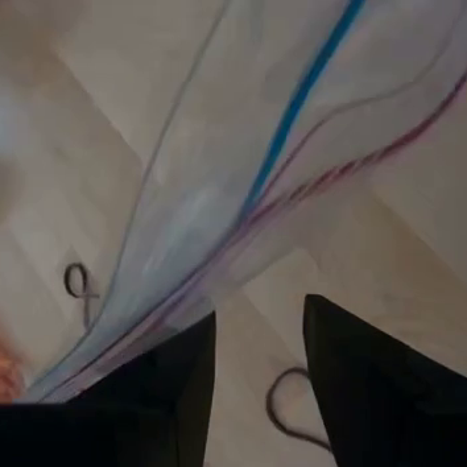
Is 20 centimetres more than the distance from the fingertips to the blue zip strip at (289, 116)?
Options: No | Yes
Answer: Yes
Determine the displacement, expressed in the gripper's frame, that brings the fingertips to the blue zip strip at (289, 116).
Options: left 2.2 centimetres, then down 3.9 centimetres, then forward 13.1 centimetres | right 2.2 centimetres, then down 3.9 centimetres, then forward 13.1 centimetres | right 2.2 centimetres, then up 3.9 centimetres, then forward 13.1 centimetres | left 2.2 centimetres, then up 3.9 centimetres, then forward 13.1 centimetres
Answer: right 2.2 centimetres, then up 3.9 centimetres, then forward 13.1 centimetres
